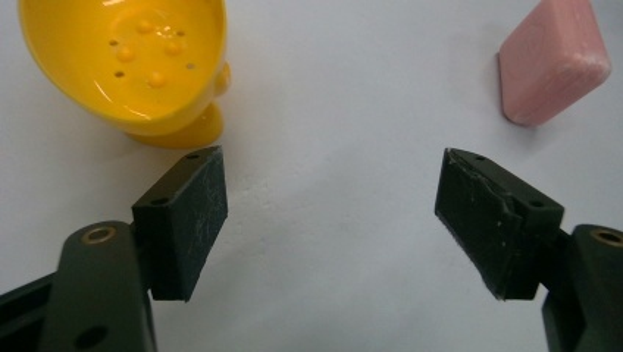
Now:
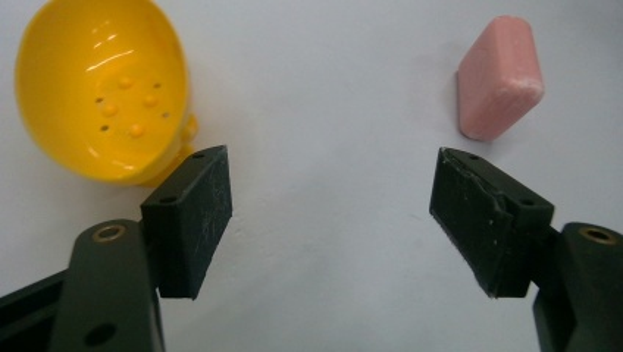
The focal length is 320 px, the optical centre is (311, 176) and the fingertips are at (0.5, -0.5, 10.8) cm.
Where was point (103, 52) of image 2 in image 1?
out of view
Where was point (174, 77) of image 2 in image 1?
[200, 26]
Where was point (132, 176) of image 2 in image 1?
[149, 128]
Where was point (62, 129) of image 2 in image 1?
[71, 66]
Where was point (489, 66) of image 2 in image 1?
[546, 42]
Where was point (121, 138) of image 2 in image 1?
[138, 87]
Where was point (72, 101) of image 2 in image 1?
[83, 38]
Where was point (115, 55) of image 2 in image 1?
out of view
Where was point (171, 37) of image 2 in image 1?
out of view
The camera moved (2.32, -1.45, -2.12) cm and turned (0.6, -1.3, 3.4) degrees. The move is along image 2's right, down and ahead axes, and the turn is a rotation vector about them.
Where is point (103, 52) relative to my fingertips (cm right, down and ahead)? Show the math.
Match in image 1: out of view, so can't triangulate
Depth ≈ 18.3 cm
Right of the camera ≈ -12.0 cm
Down from the camera ≈ -7.2 cm
From the fingertips = (right, down, depth) - fingertips = (-12.0, -7.2, 18.3) - (0.5, -0.5, 10.8) = (-12.5, -6.7, 7.5) cm
Between the fingers? no
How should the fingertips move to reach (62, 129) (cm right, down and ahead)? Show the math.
Match in image 1: (71, 66)
Lens distortion: small
With the camera's turn undone = (71, 66) rotated by (-0.6, 1.3, -3.4) degrees = (77, 85)
Shift in y = 85 - 129 = -44 px
Pixels from centre = 85 - 176 = -91 px
Depth = (focal length × move down - pixels from centre × move ahead) / shift = (320 × (-1.45) - (-91) × (-2.12)) / (-44) = (-464 - 192.92) / (-44) = -656.92 / (-44) = 14.9 cm
Right of the camera = (x - centre x) × depth / focal length = (62 - 311) × 14.9 / 320 = -11.6 cm
Down from the camera = (y - centre y) × depth / focal length = (129 - 176) × 14.9 / 320 = -2.2 cm
From the fingertips = (right, down, depth) - fingertips = (-11.6, -2.2, 14.9) - (0.5, -0.5, 10.8) = (-12.1, -1.7, 4.1) cm
Between the fingers? no
